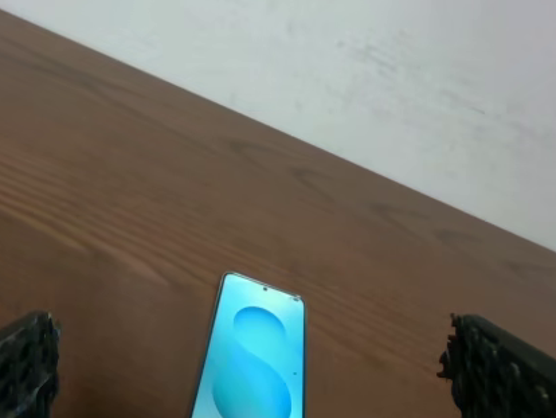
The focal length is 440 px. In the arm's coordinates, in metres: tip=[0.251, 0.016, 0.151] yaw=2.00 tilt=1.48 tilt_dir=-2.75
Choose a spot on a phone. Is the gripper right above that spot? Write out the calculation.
Phone: at (250, 393)
Going straight down, the gripper lands: below the image
Error right in the image: about 0.064 m
Error up in the image: about 0.095 m
Image right, in the arm's axes = (cos(yaw), sin(yaw)) = (cos(2.00), sin(2.00)) = (-0.416, 0.909)
Image up, in the arm's axes = (-sin(yaw), cos(yaw)) = (-0.909, -0.416)
Move = error right * image right + error up * image up = 0.064 * (-0.416, 0.909) + 0.095 * (-0.909, -0.416) = (-0.113, 0.019) m
Target = tip + move = (0.251, 0.016) + (-0.113, 0.019) = (0.138, 0.035) m
Length of the move = sqrt((-0.113)^2 + 0.019^2) = 0.115 m
Lined up (within 0.02 m)? 0.115 >= 0.02, so no
